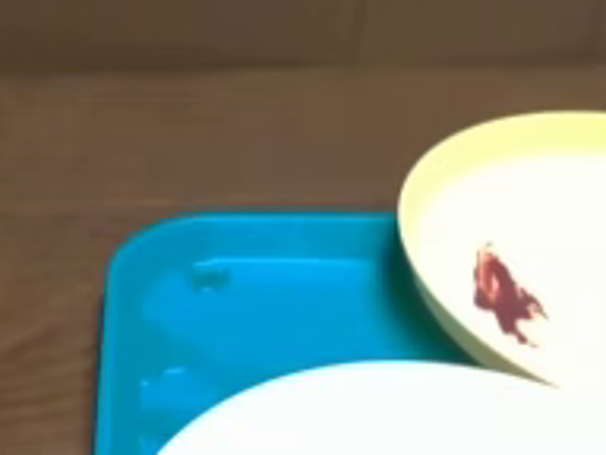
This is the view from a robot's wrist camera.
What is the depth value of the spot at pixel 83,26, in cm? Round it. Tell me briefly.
Approximately 60 centimeters.

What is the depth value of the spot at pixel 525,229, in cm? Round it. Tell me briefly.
Approximately 45 centimeters.

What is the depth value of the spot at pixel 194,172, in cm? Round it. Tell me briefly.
Approximately 51 centimeters.

